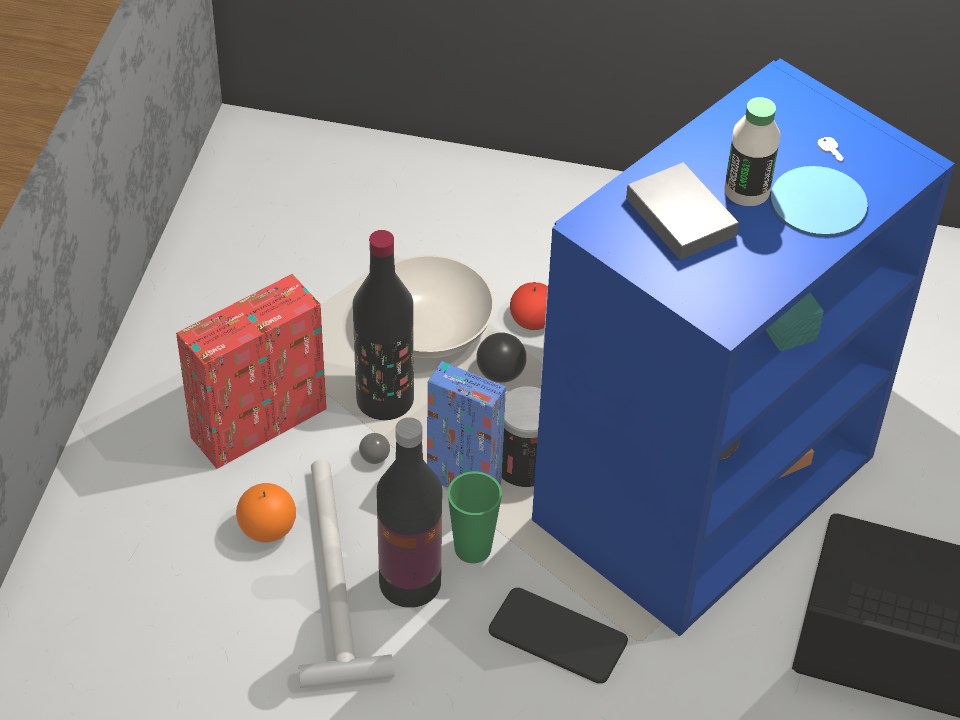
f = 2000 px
The distance separating the box at column 253, row 370 and the bottle at column 409, row 523 is roughly 0.32 m.
The distance separating point column 265, row 504 and the cup at column 474, row 514 is roughly 0.26 m.
The nearer to the camera, of the cup at column 474, row 514 and point column 394, row 35, is the cup at column 474, row 514.
The depth of the box at column 253, row 370 is 2.47 m.
Between point column 617, row 166 and point column 308, row 358, the more distant from the lens is point column 617, row 166.
The distance from the camera to point column 713, row 170 is 2.18 m.
In this image, the depth of the bottle at column 409, row 523 is roughly 2.30 m.
